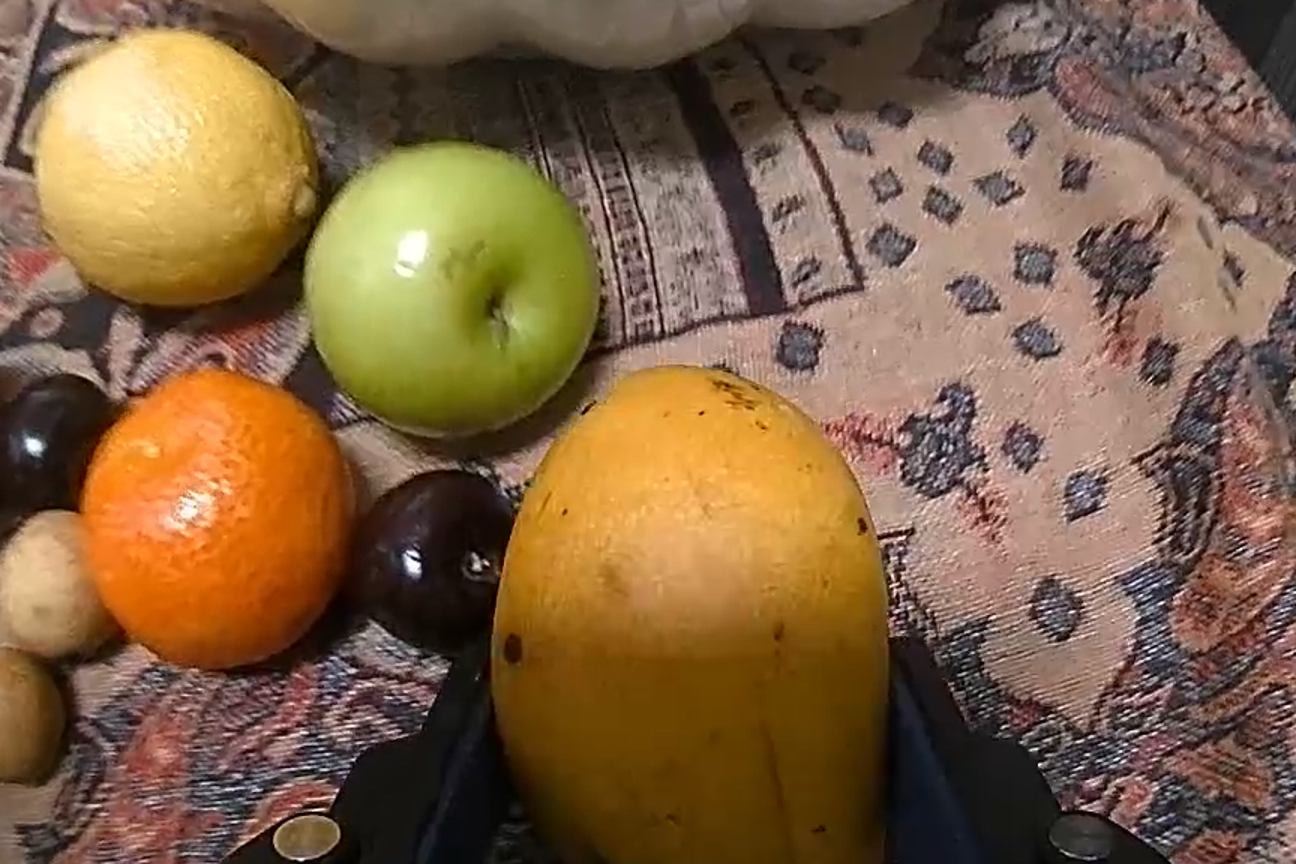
Query: With the camera turned upside down around its lens axis, which side of the green apple would the lemon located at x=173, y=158 be on, left or right?
Result: right
Query: If the robot grabbed at the view's centre and missed the lemon, on which side of the lemon did that attempt land, right or left?
Result: right
Query: Would swinging the camera left bring the green apple closer to the middle of the image?
Result: yes
